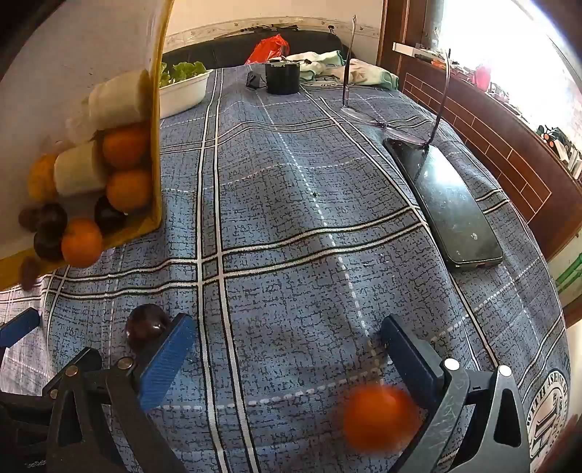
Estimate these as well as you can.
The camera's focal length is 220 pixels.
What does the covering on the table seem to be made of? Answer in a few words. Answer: woven fabric
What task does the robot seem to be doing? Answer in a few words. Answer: sorting or picking up produce
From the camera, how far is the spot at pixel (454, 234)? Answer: The spot at pixel (454, 234) sits about 13.7 cm away.
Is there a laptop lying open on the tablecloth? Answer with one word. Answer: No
